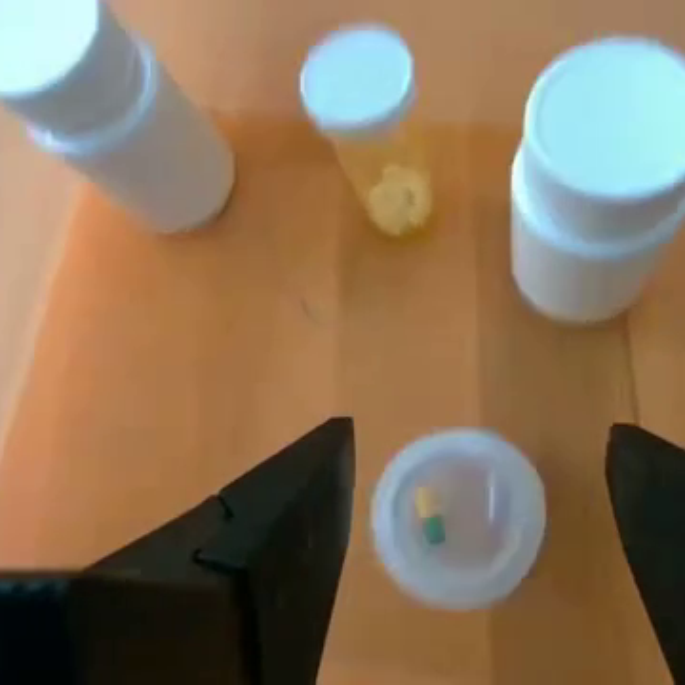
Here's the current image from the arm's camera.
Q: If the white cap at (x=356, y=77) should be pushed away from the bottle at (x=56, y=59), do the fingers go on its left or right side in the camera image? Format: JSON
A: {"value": "left"}
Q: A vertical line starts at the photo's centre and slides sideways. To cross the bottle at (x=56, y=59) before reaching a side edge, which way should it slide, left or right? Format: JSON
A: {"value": "left"}
